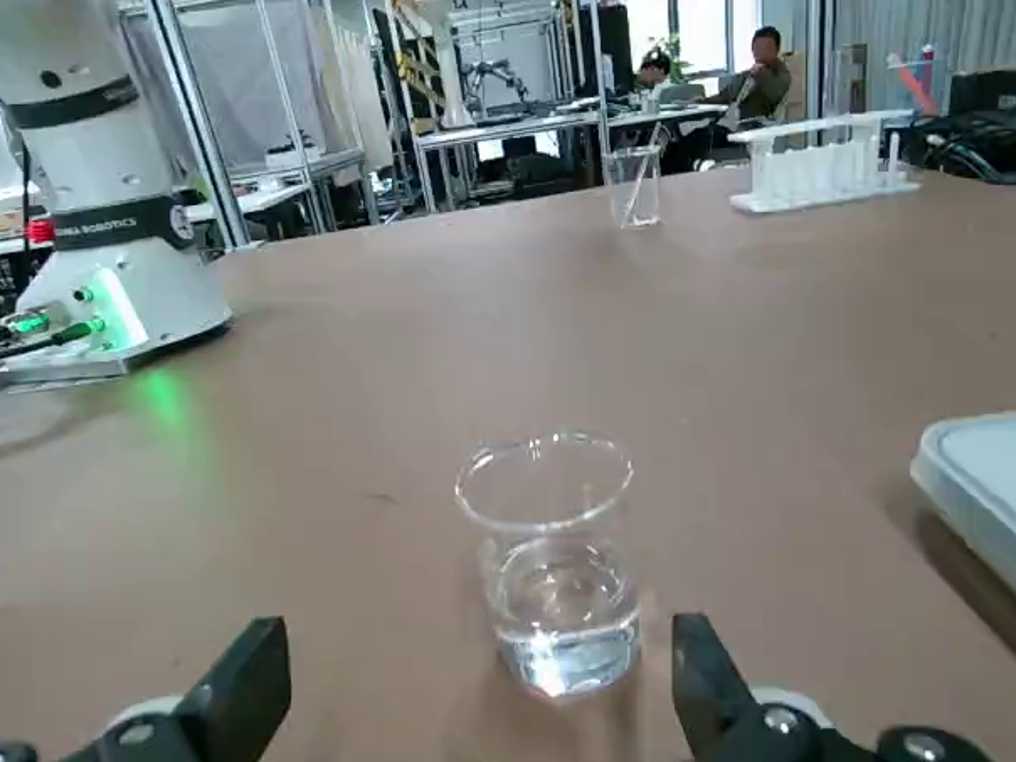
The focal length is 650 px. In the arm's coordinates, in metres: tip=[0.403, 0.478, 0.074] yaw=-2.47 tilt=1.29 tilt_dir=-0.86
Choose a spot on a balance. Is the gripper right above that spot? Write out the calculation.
Balance: at (1000, 490)
Where the gripper would land: below the image
Gap right in the image ≈ 0.172 m
Gap up in the image ≈ 0.070 m
Image right, in the arm's axes = (cos(yaw), sin(yaw)) = (cos(-2.47), sin(-2.47)) = (-0.783, -0.622)
Image up, in the arm's axes = (-sin(yaw), cos(yaw)) = (0.622, -0.783)
Move = gap right × image right + gap up × image up = 0.172 × (-0.783, -0.622) + 0.070 × (0.622, -0.783) = (-0.091, -0.162) m
Goal = tip + move = (0.403, 0.478) + (-0.091, -0.162) = (0.312, 0.316) m
Distance to move = √((-0.091)² + (-0.162)²) = 0.186 m
Lined up (within 0.02 m)? 0.186 ≥ 0.02, so no
